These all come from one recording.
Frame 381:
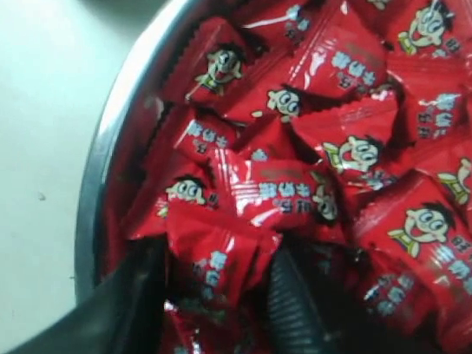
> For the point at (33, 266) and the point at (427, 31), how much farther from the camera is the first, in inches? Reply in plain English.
Approximately 2.3 inches.
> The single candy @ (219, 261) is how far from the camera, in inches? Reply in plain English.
That's 4.5 inches.
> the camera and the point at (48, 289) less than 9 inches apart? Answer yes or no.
Yes.
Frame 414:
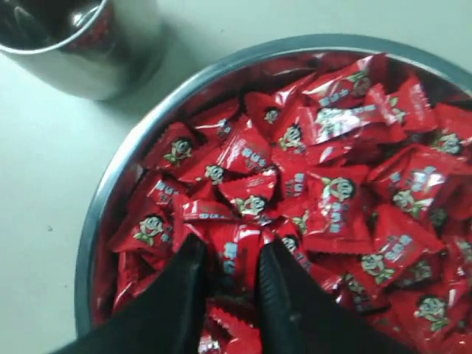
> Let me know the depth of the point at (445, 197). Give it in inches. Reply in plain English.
Somewhere near 6.7 inches.
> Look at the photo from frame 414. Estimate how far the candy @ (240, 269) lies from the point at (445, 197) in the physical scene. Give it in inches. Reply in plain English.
That's roughly 4.6 inches.
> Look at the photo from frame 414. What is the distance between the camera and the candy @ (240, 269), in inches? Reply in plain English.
Depth: 4.0 inches.
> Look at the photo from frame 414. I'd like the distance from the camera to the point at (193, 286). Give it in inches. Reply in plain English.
3.3 inches or so.
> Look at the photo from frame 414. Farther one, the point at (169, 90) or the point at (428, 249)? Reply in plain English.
The point at (169, 90) is more distant.
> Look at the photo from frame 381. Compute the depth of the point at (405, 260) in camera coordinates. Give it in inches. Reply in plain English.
I'd estimate 4.6 inches.
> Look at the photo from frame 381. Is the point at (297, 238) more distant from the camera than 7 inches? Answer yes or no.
No.
